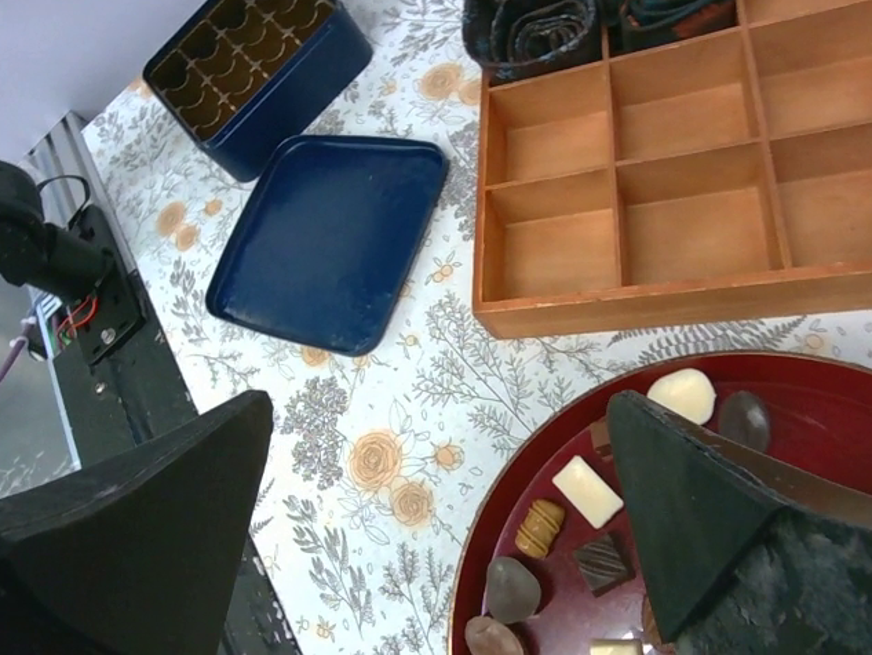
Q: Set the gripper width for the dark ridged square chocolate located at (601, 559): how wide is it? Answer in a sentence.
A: My estimate is 2.5 cm.
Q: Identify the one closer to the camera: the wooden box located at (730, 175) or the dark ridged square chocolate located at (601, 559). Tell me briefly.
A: Closer: the dark ridged square chocolate
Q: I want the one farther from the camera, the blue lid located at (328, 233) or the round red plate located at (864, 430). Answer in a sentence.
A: The blue lid is more distant.
